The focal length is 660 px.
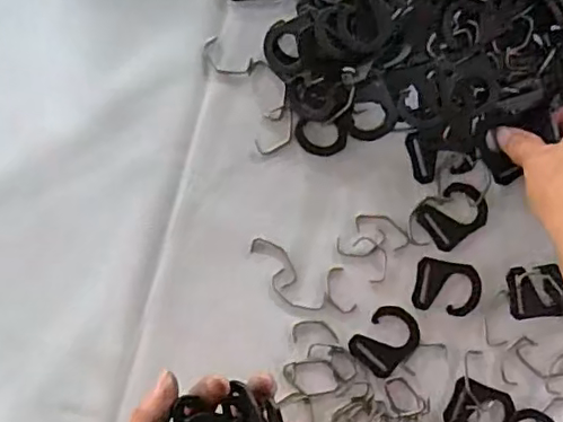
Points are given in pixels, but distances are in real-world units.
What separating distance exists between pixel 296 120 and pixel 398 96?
69 mm

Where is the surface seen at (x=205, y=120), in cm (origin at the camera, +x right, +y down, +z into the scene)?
(-5.0, -6.0, 44.4)

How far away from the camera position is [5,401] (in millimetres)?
424

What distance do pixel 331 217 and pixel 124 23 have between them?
18.8 centimetres

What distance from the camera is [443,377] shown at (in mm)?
422

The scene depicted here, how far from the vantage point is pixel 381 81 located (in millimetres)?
426

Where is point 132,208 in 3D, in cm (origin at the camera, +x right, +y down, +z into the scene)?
(-9.7, -0.1, 43.9)

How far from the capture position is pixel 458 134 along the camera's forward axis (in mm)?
434

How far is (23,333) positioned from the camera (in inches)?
16.93

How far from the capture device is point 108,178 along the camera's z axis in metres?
0.44

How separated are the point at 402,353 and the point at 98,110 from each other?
0.839ft

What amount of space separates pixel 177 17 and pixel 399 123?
0.537 ft

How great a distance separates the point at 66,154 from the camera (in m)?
0.44

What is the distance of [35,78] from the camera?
1.463 ft

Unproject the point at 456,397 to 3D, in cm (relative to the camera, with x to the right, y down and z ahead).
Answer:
(11.4, 12.2, 42.0)

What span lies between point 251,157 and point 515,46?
0.611ft

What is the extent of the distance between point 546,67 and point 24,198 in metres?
0.35

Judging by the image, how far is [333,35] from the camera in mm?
425
